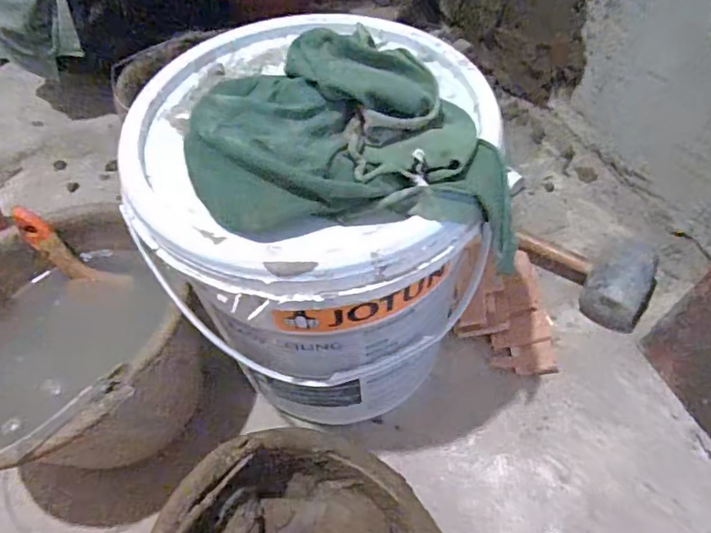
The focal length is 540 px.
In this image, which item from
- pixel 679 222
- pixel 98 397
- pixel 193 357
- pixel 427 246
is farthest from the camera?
pixel 679 222

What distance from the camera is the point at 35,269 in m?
0.617

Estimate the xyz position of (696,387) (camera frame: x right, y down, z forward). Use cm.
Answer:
(37.7, 13.3, 59.6)

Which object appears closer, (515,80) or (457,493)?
(457,493)

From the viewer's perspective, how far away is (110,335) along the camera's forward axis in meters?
0.645

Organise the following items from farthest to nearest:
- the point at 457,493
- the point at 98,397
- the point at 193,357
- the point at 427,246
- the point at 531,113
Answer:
the point at 531,113, the point at 193,357, the point at 457,493, the point at 98,397, the point at 427,246

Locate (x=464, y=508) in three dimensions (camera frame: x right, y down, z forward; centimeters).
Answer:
(11.6, 25.9, 57.5)

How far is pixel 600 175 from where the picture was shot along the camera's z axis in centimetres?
83.7

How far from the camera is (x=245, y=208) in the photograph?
1.202 feet

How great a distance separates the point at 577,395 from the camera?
2.085 feet

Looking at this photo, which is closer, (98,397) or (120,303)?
(98,397)

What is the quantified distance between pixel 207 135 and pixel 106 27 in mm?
690

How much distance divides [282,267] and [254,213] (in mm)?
46

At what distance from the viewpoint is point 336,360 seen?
1.552ft

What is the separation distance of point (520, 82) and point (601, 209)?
29.3 cm

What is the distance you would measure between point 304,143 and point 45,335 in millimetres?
423

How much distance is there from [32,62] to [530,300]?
915 mm

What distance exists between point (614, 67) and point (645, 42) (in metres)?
0.062

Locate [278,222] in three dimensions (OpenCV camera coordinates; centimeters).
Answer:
(-5.3, -3.1, 37.1)

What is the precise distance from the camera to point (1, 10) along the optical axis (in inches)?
33.27

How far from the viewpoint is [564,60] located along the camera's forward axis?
0.830m

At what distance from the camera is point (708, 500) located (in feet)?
1.833
